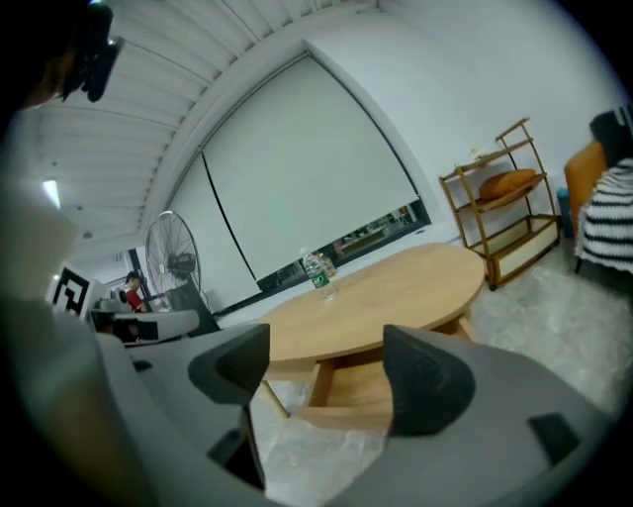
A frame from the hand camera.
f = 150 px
How far does the camera sit from point (345, 198), in centimeters?
Answer:
About 117.6cm.
How far does the camera sit from point (414, 311), in centimeters?
Answer:
About 28.1cm.
How far does the camera sit from point (238, 228), in centimeters?
Answer:
About 152.1cm.
How far does the camera sit from point (300, 302), in centimeters?
Answer:
About 75.7cm.
How far does the camera sit from point (415, 226), in centimeters?
Answer:
About 117.2cm.
